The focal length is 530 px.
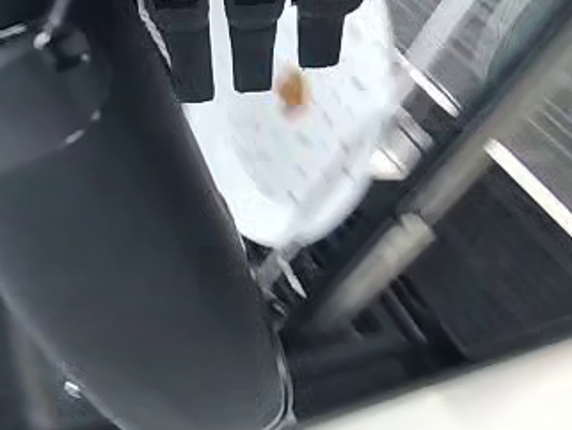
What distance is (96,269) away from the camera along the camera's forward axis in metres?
0.063

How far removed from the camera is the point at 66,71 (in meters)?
0.050

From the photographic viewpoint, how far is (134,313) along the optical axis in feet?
0.224

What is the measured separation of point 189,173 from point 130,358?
0.027 meters

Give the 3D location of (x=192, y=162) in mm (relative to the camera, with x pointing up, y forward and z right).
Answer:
(7, 70, -12)

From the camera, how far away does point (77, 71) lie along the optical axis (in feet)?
0.168

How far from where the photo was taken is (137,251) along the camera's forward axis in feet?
0.211

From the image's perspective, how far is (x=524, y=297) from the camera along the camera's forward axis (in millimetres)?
475

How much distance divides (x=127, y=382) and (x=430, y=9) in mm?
198

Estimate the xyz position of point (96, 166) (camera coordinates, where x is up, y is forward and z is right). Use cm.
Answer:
(0.5, 5.7, -2.1)

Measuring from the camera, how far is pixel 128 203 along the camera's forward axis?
0.200ft

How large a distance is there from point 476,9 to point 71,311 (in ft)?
0.638

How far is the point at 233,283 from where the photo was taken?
0.081 m
